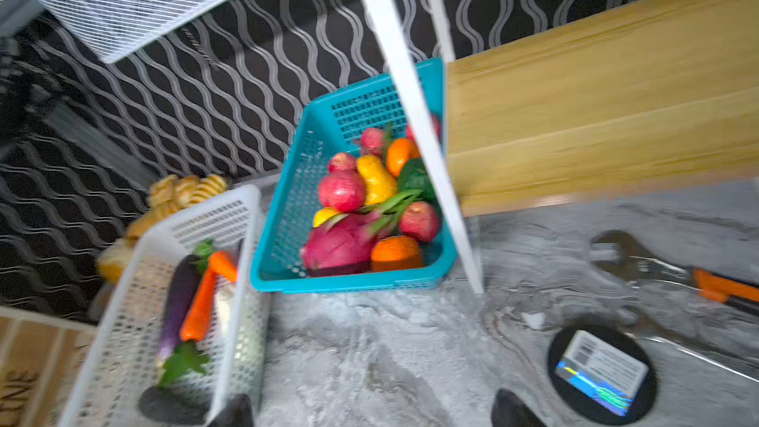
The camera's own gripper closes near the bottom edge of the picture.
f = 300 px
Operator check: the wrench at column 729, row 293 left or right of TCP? right
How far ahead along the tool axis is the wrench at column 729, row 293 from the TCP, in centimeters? 15.3
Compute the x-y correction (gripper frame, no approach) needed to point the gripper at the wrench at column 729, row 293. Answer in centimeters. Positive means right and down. 31.9, 7.5
